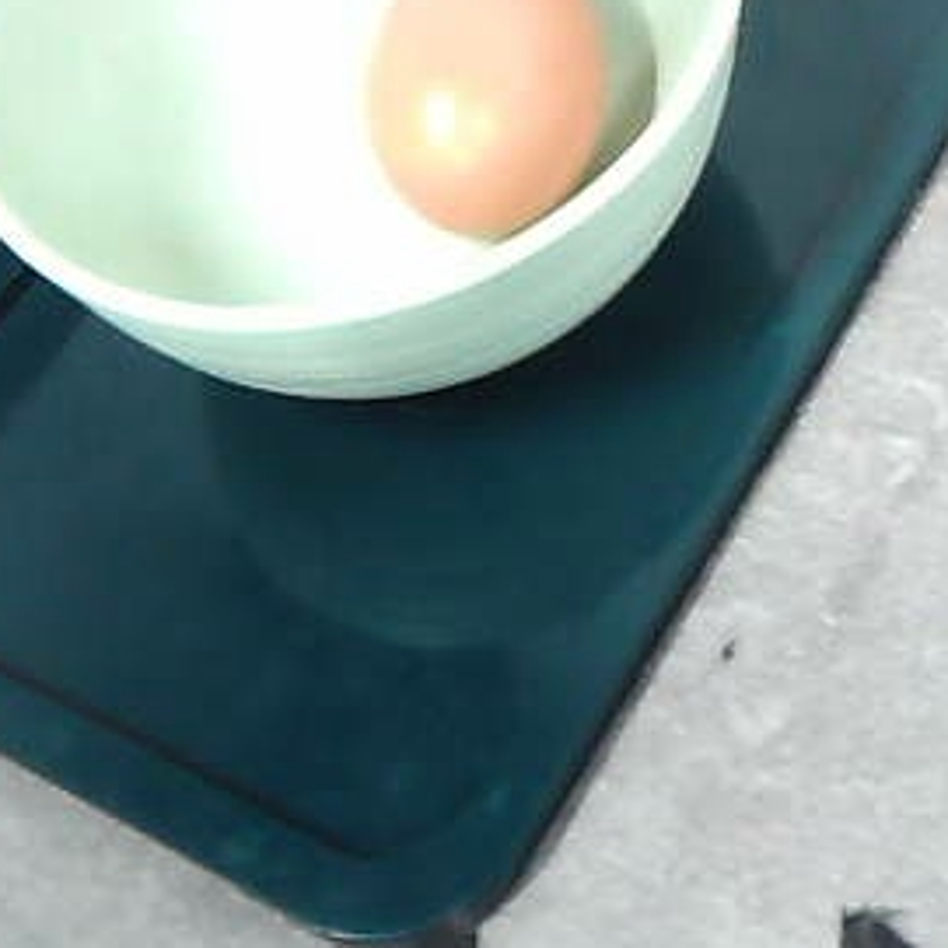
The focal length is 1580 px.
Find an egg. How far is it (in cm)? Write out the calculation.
Pixel: (487, 78)
Opposite edges: (369, 87), (606, 87)
Apparent span = 606 - 369 = 237 px
Physical span ≈ 4.2 cm
Distance from the camera = focal length · physical span / apparent span = 1580 · 4.2 / 237 = 28.0 cm
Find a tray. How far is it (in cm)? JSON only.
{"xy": [330, 645], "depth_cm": 27.3}
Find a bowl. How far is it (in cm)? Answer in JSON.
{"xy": [176, 8], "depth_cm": 29.7}
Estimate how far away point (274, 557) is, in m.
0.282
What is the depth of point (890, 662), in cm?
25.9
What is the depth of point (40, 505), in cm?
29.5
